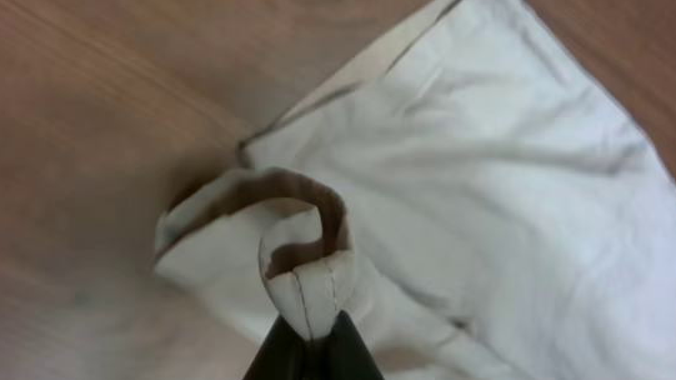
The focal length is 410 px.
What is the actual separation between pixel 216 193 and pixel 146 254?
0.073 meters

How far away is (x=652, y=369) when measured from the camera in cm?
40.2

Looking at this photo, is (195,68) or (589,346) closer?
(195,68)

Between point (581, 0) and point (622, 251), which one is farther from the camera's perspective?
point (622, 251)

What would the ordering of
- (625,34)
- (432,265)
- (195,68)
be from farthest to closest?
(625,34) > (432,265) > (195,68)

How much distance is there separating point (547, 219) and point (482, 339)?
11.7cm

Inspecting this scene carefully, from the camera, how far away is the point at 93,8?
10.22 inches

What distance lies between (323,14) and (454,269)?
227 mm

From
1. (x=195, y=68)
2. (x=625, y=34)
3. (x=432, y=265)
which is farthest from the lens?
(x=625, y=34)

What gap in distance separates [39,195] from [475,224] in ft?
1.069

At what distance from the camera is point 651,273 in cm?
39.2

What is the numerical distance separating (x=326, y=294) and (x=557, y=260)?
0.348 metres

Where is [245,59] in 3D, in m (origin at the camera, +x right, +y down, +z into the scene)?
(-0.067, -0.094, 0.287)

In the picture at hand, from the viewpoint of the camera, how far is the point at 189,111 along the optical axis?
0.920 feet

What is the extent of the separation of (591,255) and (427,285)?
15.9 cm

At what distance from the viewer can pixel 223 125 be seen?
28.7cm

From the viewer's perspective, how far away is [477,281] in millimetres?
348

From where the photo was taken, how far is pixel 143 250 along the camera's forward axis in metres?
0.281

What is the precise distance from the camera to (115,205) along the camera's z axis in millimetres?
274

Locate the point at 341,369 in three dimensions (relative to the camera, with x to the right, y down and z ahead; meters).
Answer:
(0.001, 0.029, 0.065)

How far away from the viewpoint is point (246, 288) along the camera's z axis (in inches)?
10.35

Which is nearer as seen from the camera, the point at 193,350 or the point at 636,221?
the point at 193,350

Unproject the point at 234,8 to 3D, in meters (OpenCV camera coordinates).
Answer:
(-0.074, -0.129, 0.282)
